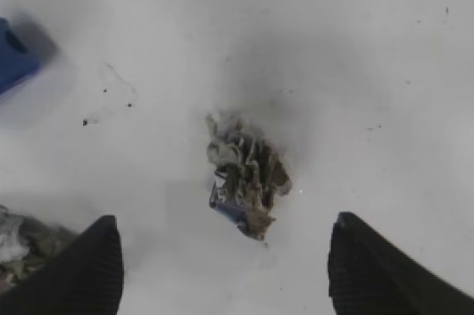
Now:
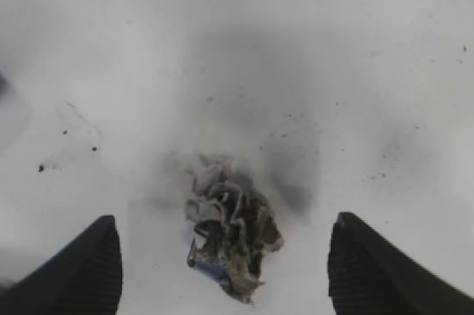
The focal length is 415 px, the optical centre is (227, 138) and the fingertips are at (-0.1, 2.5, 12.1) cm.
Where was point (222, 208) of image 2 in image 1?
[238, 151]
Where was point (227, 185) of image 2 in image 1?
[242, 132]
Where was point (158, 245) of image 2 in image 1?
[184, 189]
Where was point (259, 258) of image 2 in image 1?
[271, 194]
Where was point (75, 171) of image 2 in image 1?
[113, 125]
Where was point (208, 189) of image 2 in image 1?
[226, 135]
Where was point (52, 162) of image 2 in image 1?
[94, 117]
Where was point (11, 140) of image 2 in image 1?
[60, 98]
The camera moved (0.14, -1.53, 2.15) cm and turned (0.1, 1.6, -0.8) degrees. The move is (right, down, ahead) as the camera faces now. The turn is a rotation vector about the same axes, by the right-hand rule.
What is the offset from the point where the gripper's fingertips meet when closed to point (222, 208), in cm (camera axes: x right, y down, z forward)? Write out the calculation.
Same point in image 1: (238, 151)
Lens distortion: small
Without the rotation = (238, 151) rotated by (-0.1, -1.6, 0.8) degrees = (226, 152)
Parallax in y = 152 − 208 = -56 px
Pixels from centre = 152 − 138 = 14 px
Depth = (focal length × move down − pixels from centre × move ahead) / parallax = (415 × (-1.53) − 14 × 2.15) / (-56) = (-634.95 − 30.1) / (-56) = -665.05 / (-56) = 11.9 cm
Right of the camera = (x − centre x) × depth / focal length = (222 − 227) × 11.9 / 415 = -0.1 cm
Down from the camera = (y − centre y) × depth / focal length = (208 − 138) × 11.9 / 415 = 2.0 cm
From the fingertips = (right, down, depth) − fingertips = (-0.1, 2.0, 11.9) − (-0.1, 2.5, 12.1) = (0.0, -0.5, -0.2) cm
Is that point where the fingertips would close? yes
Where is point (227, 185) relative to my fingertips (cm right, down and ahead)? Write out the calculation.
Same point in image 1: (242, 132)
Lens distortion: small
Without the rotation = (242, 132) rotated by (-0.1, -1.6, 0.8) degrees = (230, 133)
Parallax in y = 133 − 185 = -52 px
Pixels from centre = 133 − 138 = -5 px
Depth = (focal length × move down − pixels from centre × move ahead) / parallax = (415 × (-1.53) − (-5) × 2.15) / (-52) = (-634.95 − (-10.75)) / (-52) = -624.2 / (-52) = 12.0 cm
Right of the camera = (x − centre x) × depth / focal length = (227 − 227) × 12.0 / 415 = 0.0 cm
Down from the camera = (y − centre y) × depth / focal length = (185 − 138) × 12.0 / 415 = 1.4 cm
From the fingertips = (right, down, depth) − fingertips = (0.0, 1.4, 12.0) − (-0.1, 2.5, 12.1) = (0.1, -1.1, -0.1) cm
Is that point where the fingertips would close? maybe
